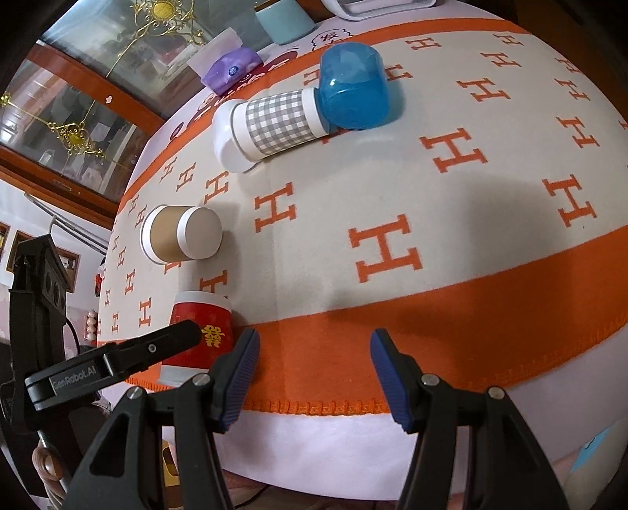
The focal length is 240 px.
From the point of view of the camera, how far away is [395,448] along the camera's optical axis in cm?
12.2

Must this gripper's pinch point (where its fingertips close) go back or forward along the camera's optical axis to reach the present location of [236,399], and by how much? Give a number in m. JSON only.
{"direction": "back", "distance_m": 0.055}

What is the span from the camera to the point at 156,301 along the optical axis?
285 mm

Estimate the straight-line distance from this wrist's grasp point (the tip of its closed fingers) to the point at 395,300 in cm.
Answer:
6.0

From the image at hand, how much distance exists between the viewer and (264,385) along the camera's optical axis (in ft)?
0.584

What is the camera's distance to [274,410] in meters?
0.168

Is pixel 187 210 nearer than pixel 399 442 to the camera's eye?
No

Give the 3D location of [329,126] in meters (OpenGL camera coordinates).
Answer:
(0.014, 0.136, -0.199)

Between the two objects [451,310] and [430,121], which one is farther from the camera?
[430,121]

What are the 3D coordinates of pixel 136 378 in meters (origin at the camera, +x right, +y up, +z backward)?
(-0.288, -0.175, -0.278)

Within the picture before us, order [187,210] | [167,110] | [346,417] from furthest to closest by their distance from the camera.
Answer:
[167,110] > [187,210] > [346,417]

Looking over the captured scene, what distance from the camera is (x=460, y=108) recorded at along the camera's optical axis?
0.160 metres

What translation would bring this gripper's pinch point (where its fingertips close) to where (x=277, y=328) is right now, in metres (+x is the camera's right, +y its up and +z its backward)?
(-0.030, -0.010, -0.057)

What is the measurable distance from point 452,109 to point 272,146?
0.184 m

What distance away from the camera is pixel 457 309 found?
0.432 ft

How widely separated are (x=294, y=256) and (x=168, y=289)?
7.70 inches

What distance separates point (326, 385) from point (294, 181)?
7.10 inches

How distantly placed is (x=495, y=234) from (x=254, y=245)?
203 millimetres

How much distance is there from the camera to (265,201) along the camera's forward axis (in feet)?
0.756

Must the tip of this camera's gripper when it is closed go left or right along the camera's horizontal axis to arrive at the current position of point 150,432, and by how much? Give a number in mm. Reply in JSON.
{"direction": "left", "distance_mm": 52}

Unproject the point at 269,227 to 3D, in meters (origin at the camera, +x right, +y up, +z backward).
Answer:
(-0.042, 0.040, -0.218)

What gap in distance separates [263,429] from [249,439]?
0.023 m

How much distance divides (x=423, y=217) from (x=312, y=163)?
0.120m

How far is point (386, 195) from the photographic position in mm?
175

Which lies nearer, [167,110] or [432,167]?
[432,167]

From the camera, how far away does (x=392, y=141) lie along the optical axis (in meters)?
0.184

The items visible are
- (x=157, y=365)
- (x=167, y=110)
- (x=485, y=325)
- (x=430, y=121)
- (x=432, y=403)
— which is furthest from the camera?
(x=167, y=110)
